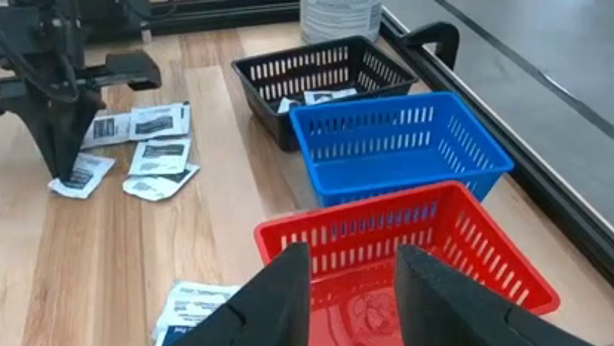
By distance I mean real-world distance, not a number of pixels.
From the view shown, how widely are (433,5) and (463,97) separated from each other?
102.93 inches

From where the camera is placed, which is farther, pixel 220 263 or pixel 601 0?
pixel 601 0

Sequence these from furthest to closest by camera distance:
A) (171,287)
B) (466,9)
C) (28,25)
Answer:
(466,9) → (28,25) → (171,287)

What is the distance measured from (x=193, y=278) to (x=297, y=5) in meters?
0.480

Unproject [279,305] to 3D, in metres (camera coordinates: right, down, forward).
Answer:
(-0.004, 0.020, 0.074)

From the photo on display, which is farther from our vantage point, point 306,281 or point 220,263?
point 220,263

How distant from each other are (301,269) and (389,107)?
1.166ft

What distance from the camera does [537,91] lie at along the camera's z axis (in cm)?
213.3

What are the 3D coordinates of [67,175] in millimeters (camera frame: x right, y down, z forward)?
(-211, 3, 422)

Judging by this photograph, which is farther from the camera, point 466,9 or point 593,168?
point 466,9

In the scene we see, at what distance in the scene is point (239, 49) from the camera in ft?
2.048

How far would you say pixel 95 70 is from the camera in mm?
417

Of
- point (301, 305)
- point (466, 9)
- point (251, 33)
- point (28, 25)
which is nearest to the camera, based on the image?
point (301, 305)

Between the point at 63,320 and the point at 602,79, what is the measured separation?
250.9 cm

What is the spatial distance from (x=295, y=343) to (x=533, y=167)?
39.3cm

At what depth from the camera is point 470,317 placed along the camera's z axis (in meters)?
0.070

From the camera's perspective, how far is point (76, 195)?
408mm

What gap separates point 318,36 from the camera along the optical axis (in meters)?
0.618

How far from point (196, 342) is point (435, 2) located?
315.4 cm

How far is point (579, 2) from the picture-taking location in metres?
2.920

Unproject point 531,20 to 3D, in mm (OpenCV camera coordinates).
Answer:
(1271, -864, 2715)

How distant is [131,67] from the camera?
42.3cm

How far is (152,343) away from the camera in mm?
304
